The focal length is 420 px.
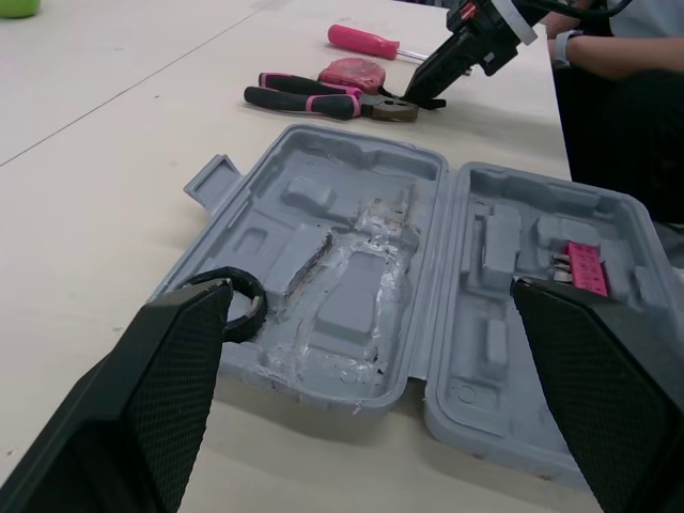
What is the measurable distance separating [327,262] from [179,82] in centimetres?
28.5

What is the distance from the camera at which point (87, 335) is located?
19.8cm

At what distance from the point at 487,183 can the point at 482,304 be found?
4.25 inches

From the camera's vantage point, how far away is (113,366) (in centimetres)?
6.2

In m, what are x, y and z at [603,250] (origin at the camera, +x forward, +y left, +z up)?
(0.248, -0.158, 0.002)

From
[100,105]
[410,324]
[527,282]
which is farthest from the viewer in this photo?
[100,105]

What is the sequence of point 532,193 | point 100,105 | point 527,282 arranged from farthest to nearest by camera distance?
point 100,105 → point 532,193 → point 527,282

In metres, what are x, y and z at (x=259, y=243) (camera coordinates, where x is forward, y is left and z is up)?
(0.235, 0.043, 0.007)

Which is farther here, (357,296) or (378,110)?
(378,110)

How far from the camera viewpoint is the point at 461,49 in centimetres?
35.0

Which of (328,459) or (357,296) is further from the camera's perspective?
(357,296)

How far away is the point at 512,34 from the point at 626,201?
162mm

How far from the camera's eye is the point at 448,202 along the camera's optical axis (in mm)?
262

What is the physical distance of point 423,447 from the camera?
0.555ft

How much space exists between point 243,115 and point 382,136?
4.78 inches

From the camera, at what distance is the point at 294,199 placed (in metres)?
0.259

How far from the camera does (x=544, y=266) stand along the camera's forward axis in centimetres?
23.5

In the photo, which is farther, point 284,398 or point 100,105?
point 100,105

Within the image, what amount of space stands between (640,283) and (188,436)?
241mm

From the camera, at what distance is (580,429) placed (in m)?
0.074

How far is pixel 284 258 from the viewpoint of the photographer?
8.78 inches

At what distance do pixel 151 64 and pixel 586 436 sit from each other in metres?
0.486

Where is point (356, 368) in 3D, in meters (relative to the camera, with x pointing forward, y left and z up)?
(0.187, -0.008, -0.050)
